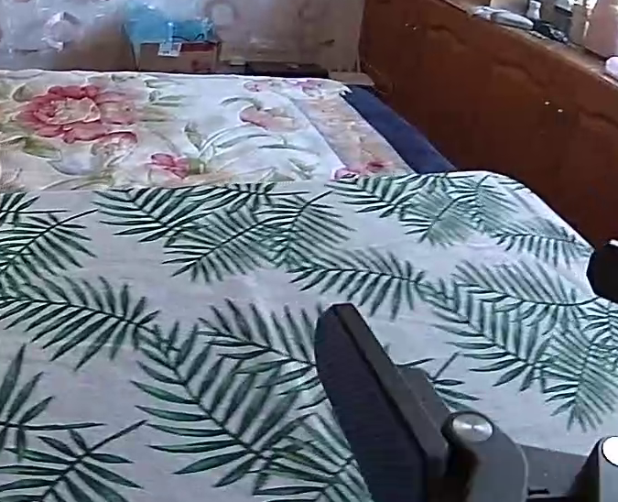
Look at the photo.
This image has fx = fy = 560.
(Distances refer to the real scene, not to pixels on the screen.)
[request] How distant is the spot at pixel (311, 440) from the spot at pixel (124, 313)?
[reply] 14cm
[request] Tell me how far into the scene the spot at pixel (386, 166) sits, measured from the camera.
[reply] 118cm
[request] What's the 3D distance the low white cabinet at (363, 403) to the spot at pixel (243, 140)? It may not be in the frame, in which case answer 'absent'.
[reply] absent
